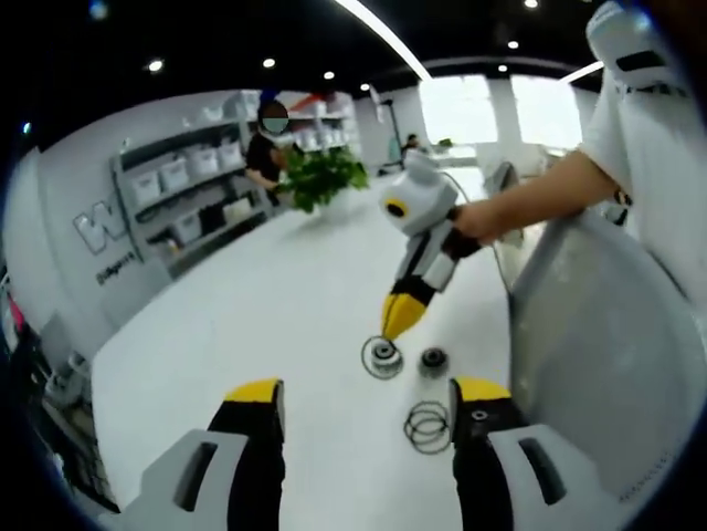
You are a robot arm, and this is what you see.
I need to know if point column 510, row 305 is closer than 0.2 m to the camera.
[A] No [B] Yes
[A]
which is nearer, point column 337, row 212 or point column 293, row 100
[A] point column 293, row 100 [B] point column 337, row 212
[B]
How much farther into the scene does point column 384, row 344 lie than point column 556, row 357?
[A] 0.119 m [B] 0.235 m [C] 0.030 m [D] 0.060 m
[A]
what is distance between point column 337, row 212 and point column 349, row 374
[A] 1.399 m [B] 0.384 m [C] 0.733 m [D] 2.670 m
[C]
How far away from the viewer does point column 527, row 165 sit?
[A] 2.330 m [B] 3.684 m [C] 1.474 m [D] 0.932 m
[B]
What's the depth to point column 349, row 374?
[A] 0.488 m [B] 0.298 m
[B]
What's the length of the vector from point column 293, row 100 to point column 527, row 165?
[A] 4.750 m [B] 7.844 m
[A]
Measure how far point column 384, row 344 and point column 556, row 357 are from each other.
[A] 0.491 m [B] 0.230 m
[B]
